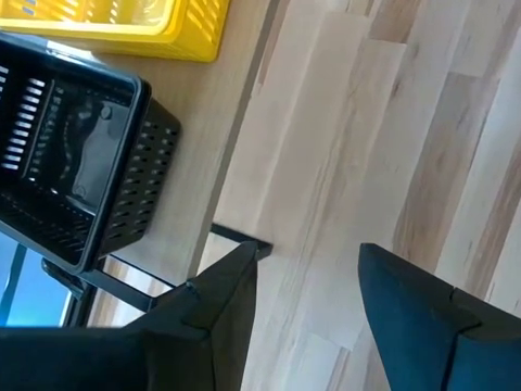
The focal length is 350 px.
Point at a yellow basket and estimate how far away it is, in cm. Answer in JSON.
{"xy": [169, 28], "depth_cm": 18.2}
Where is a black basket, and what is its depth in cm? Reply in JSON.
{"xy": [59, 142], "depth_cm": 28.4}
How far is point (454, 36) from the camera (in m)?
0.33
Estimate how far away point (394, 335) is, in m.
0.08
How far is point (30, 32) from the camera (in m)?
0.22
